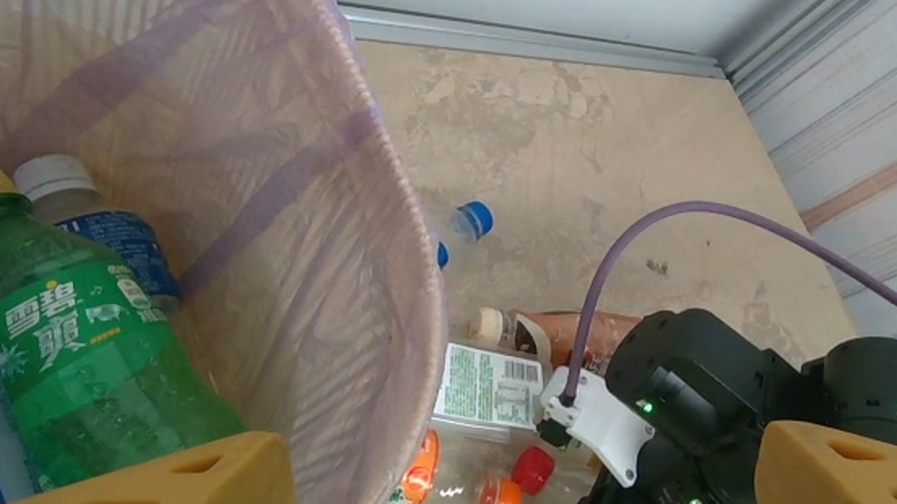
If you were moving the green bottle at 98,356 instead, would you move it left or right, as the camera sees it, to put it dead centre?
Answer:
right
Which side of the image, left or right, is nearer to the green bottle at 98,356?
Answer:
left
